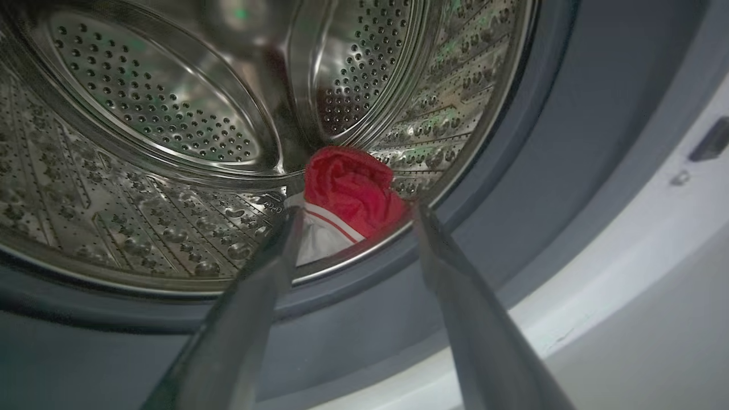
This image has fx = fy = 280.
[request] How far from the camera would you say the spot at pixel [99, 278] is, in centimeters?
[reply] 17.5 cm
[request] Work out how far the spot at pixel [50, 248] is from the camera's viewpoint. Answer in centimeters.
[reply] 16.6 cm
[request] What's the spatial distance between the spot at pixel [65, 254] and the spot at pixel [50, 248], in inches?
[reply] 0.3 in
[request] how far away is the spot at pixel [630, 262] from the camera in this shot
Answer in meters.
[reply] 0.181 m
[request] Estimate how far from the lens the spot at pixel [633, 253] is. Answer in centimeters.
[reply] 17.8 cm
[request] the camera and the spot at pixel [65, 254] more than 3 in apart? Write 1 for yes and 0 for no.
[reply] 1
